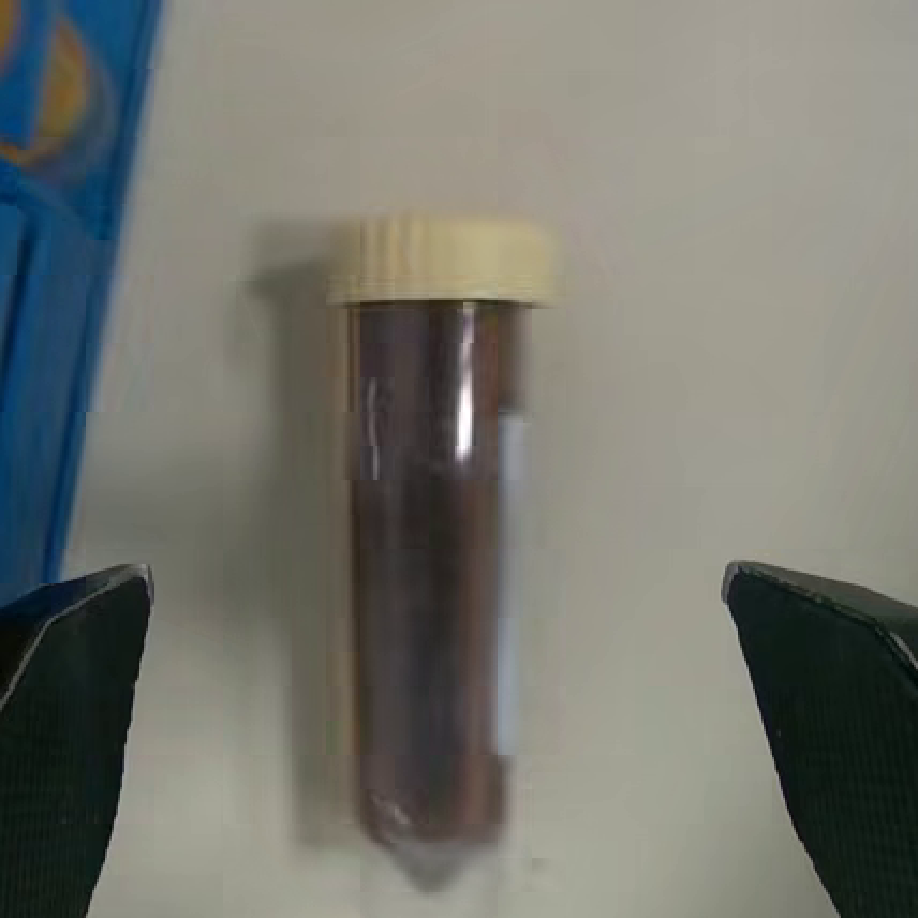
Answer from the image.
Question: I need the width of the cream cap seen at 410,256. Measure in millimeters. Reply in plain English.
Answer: About 12 millimeters, judging by the image.

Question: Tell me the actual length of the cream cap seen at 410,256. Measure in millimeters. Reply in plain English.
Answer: It comes to about 36 millimeters.

